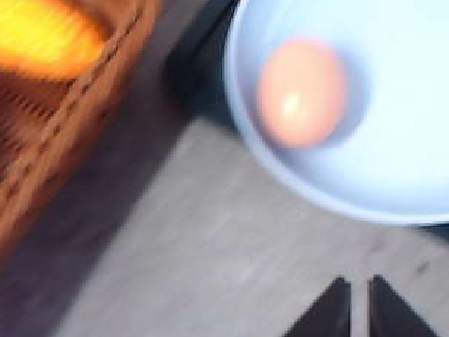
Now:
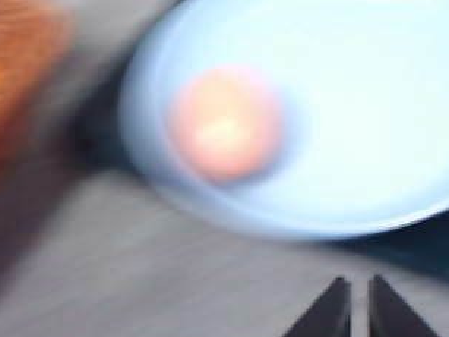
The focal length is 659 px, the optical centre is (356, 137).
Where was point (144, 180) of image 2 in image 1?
[232, 129]
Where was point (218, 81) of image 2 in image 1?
[300, 60]
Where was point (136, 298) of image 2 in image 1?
[227, 243]
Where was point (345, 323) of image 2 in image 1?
on the gripper
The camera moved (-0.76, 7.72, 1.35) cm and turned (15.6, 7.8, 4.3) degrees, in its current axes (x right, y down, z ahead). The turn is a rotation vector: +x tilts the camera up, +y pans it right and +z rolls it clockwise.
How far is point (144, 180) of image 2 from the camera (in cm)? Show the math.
Match in image 1: (232, 129)
Lens distortion: small
With the camera's turn undone = (232, 129) rotated by (-15.6, -7.8, -4.3) degrees = (136, 329)
Disparity in y = 329 − 180 = 149 px
Pixels from centre = 329 − 137 = 192 px
Depth = (focal length × move down − pixels from centre × move ahead) ÷ disparity = (659 × 7.72 − 192 × 1.35) ÷ 149 = (5087.48 − 259.2) ÷ 149 = 4828.28 ÷ 149 = 32.4 cm
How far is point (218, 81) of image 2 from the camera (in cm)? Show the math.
Match in image 1: (300, 60)
Lens distortion: small
With the camera's turn undone = (300, 60) rotated by (-15.6, -7.8, -4.3) degrees = (208, 249)
Disparity in y = 249 − 81 = 168 px
Pixels from centre = 249 − 137 = 112 px
Depth = (focal length × move down − pixels from centre × move ahead) ÷ disparity = (659 × 7.72 − 112 × 1.35) ÷ 168 = (5087.48 − 151.2) ÷ 168 = 4936.28 ÷ 168 = 29.4 cm
